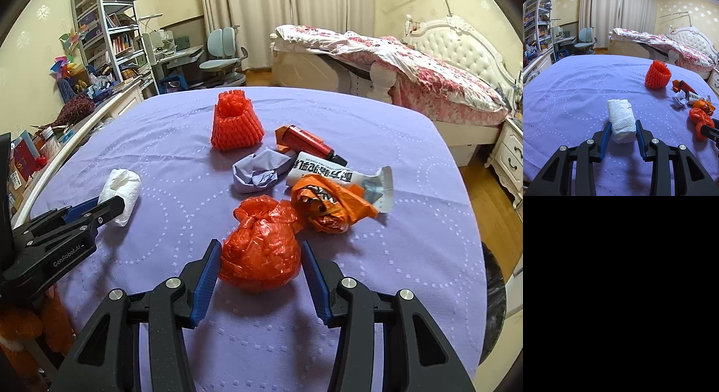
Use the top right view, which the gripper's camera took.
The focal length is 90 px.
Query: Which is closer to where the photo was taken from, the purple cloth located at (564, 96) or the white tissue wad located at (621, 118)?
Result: white tissue wad
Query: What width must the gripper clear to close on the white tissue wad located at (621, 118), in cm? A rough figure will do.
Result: 3
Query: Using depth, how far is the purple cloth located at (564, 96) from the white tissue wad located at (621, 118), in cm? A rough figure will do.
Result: 16
